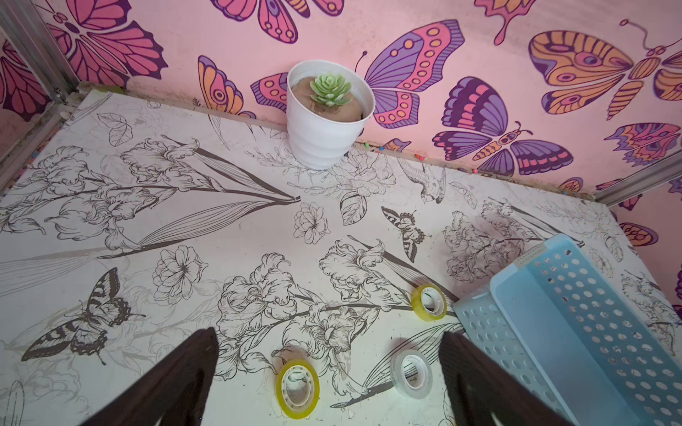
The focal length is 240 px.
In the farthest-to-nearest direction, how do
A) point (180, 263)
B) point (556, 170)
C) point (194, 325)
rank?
point (556, 170)
point (180, 263)
point (194, 325)

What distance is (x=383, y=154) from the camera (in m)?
0.497

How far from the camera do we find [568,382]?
34.0cm

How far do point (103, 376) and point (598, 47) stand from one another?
0.729 meters

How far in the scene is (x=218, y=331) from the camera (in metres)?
0.267

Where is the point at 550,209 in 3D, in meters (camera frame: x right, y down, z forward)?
(0.489, 0.001, 0.529)

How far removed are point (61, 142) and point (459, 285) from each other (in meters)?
0.603

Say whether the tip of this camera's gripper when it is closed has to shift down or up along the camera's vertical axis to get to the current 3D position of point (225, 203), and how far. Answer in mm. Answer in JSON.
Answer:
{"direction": "up", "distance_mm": 57}

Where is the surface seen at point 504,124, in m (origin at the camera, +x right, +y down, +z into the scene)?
(0.334, -0.150, 0.455)

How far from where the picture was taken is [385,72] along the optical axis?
0.389 meters

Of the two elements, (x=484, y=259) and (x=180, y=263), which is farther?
(x=484, y=259)

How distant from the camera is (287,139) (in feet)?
1.413

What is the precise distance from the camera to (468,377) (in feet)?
0.256

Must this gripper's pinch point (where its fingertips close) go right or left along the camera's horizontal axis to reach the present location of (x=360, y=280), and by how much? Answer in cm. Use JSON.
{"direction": "right", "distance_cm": 4.3}

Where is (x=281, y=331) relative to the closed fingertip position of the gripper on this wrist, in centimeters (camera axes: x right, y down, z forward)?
(-5.8, 8.6, 18.7)

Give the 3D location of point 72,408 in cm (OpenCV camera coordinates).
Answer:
(-22.8, 16.7, 21.2)

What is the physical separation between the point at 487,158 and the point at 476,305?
34.1 cm

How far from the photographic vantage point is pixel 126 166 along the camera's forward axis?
0.331 meters

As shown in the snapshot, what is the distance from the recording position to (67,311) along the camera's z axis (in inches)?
9.55

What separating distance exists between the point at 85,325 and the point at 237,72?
0.368 metres

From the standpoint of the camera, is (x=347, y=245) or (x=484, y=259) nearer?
(x=347, y=245)

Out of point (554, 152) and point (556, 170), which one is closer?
point (554, 152)

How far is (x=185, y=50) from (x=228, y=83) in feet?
0.225

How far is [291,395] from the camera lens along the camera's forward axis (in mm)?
257

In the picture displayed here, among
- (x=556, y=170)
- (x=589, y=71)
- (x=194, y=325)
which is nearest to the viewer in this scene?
(x=194, y=325)

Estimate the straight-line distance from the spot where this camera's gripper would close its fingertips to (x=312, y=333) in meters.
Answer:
0.216

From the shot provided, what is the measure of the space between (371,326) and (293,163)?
0.263 metres
